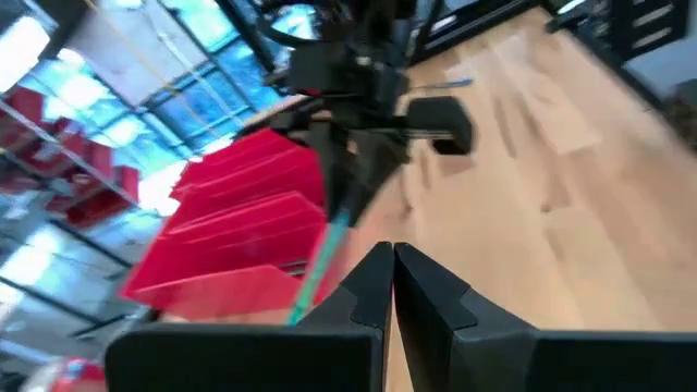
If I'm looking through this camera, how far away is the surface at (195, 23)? 3.01 meters
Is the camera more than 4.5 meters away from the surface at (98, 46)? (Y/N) N
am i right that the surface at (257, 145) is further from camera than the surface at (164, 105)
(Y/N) N
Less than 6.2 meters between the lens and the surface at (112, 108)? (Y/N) Y
